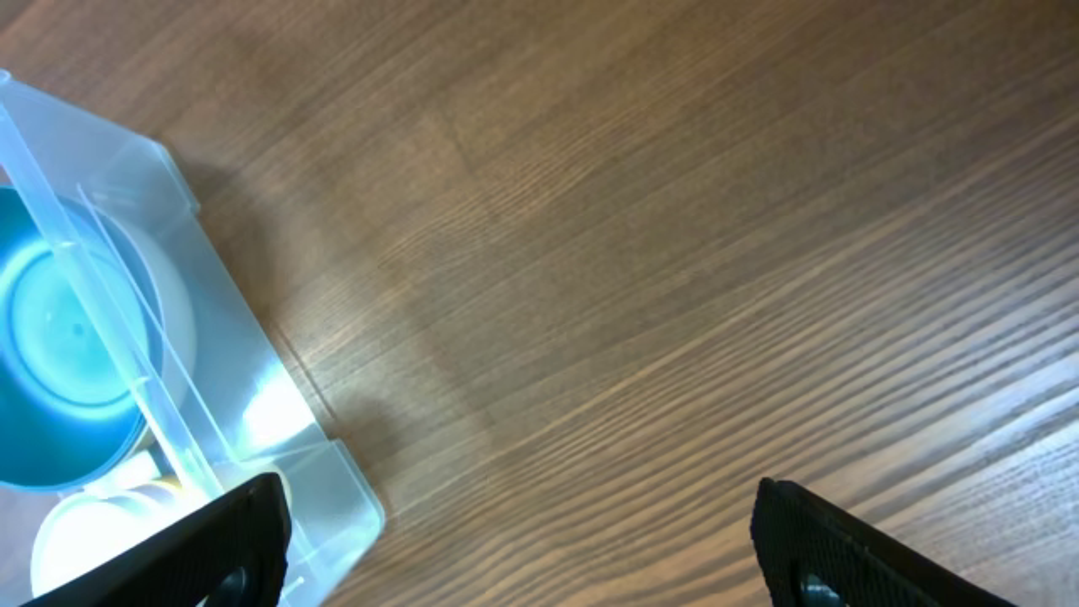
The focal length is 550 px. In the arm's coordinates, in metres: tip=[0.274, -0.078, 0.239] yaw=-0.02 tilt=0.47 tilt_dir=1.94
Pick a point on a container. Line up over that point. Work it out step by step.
Container: at (144, 356)
Where the gripper would land: (613, 358)
Error right in the image ≈ -0.217 m
Error up in the image ≈ 0.008 m
Image right, in the arm's axes = (cos(yaw), sin(yaw)) = (cos(-0.02), sin(-0.02)) = (1.000, -0.020)
Image up, in the arm's axes = (-sin(yaw), cos(yaw)) = (0.020, 1.000)
Move = error right × image right + error up × image up = -0.217 × (1.000, -0.020) + 0.008 × (0.020, 1.000) = (-0.217, 0.012) m
Goal = tip + move = (0.274, -0.078) + (-0.217, 0.012) = (0.057, -0.066) m
Distance to move = √((-0.217)² + 0.012²) = 0.217 m
Already lined up (within 0.02 m)? 0.217 ≥ 0.02, so no
